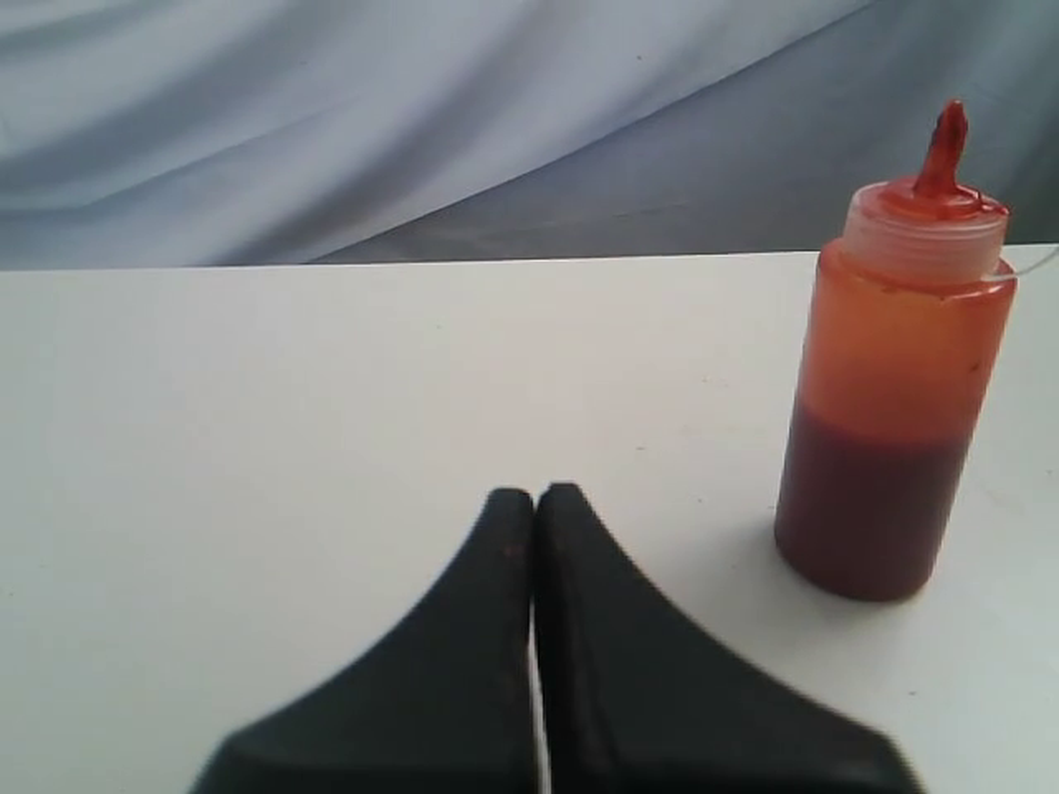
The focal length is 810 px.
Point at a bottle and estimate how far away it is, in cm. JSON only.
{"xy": [910, 296], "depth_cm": 29.3}
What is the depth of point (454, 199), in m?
1.13
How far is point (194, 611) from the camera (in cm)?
36.9
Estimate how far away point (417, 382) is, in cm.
52.9
